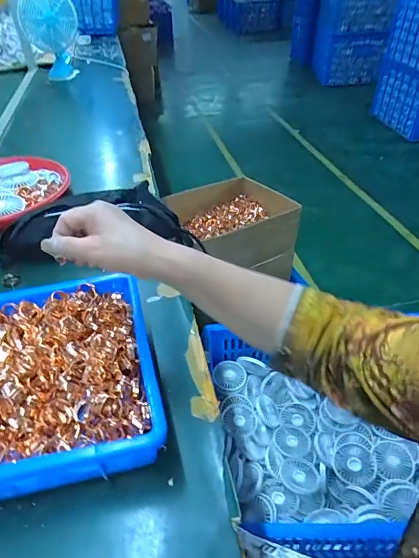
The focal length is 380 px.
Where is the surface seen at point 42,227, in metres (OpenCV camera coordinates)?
(-0.269, -0.082, 0.597)

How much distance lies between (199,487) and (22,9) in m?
1.52

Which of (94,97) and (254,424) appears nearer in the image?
(254,424)

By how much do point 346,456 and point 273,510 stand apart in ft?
0.65

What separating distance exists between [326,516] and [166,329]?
22.31 inches

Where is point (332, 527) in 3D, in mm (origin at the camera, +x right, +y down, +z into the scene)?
(197, 400, 586)

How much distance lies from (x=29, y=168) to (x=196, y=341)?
0.62 metres

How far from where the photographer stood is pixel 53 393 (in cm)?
38.1

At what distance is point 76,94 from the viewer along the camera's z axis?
145.9cm

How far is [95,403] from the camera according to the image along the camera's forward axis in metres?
0.37

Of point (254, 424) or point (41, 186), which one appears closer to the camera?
point (41, 186)

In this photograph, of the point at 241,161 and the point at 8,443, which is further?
the point at 241,161

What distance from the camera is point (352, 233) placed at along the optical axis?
6.795ft

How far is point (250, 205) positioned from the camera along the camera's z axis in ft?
3.77

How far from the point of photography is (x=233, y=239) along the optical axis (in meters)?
1.03

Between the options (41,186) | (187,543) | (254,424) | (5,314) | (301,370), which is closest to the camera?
(187,543)

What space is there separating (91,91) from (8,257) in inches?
43.66

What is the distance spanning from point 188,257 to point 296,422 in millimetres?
733

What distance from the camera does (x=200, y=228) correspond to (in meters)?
1.07

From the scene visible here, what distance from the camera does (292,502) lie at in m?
0.80

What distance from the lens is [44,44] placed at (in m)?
1.38

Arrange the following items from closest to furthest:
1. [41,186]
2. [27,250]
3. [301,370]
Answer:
[301,370] → [27,250] → [41,186]

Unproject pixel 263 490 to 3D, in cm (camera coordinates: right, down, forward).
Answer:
(12.0, 47.0, 80.5)
